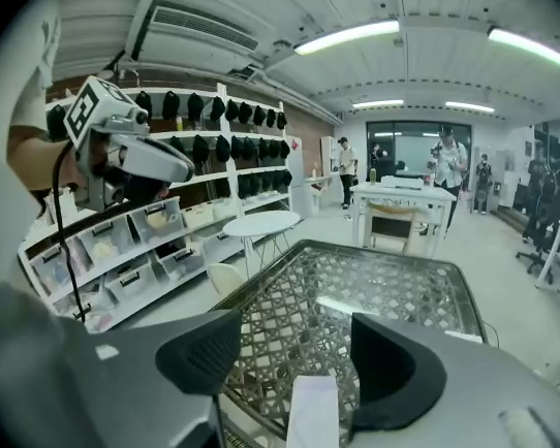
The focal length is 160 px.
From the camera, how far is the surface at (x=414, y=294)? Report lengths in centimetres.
28.6 cm.
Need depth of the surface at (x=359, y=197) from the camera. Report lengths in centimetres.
115.3 cm.
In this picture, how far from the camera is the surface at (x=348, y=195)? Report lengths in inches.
133.7 in.
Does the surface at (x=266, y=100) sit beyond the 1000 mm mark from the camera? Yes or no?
Yes.
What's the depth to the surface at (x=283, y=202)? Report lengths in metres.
2.538 m.
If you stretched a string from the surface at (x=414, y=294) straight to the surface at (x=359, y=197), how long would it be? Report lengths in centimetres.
99.9 cm.
